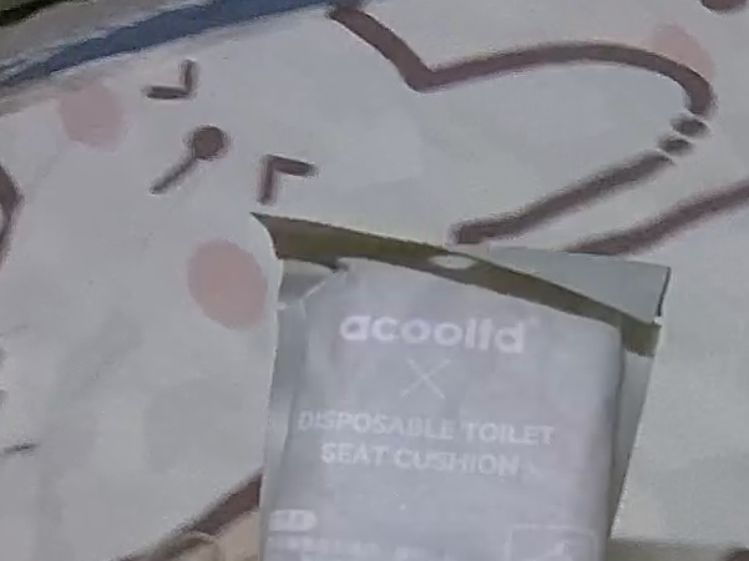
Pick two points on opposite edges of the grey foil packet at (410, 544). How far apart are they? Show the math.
Actual span ~ 5.0 cm
Opposite edges: (262, 535), (602, 557)
Apparent span = sqrt((602 - 262)**2 + (557 - 535)**2) = 341 px
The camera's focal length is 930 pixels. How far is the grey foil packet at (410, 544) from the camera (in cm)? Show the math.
Distance = focal length * actual span / apparent span = 930 * 5.0 / 341 = 13.6 cm
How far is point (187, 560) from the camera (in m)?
0.29
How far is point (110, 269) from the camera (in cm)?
37.0
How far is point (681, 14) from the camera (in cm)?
39.8
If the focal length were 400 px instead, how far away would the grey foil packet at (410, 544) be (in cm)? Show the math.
Distance = focal length * actual span / apparent span = 400 * 5.0 / 341 = 5.9 cm
